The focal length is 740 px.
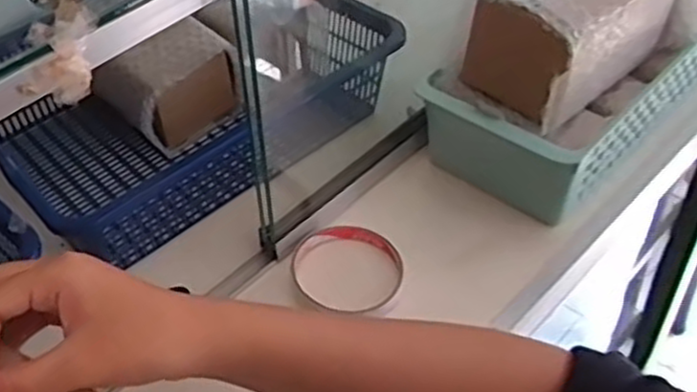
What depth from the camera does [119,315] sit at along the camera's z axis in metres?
0.37

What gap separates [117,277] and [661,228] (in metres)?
0.80

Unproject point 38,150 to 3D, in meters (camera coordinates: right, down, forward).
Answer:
(-0.291, -0.042, 0.658)

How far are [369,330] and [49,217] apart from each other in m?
0.24

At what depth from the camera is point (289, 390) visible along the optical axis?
40.6 centimetres

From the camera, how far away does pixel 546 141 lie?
1.783ft

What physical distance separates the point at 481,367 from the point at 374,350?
0.06 m

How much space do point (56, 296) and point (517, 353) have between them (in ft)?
0.85

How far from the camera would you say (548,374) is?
450mm

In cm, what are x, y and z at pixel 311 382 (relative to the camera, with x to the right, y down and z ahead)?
(-2.2, 9.8, 40.4)

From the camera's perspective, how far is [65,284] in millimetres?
363

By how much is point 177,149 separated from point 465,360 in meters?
0.34

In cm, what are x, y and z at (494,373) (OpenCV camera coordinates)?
(7.7, 9.6, 43.5)

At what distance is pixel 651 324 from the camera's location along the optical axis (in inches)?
44.48

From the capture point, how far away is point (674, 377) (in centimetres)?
178.4

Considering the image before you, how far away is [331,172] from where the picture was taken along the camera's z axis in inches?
25.02

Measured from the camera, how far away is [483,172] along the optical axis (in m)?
0.60

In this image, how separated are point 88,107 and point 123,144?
0.08 metres
